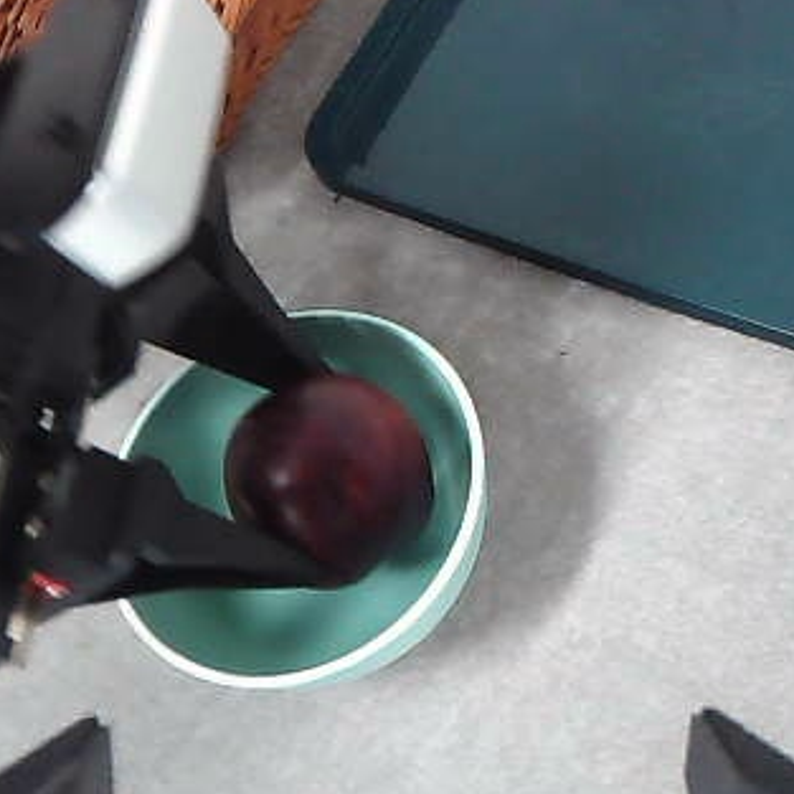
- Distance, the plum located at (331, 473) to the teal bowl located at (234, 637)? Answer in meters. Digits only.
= 0.078
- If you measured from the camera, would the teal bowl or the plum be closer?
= plum
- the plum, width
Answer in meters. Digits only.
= 0.060
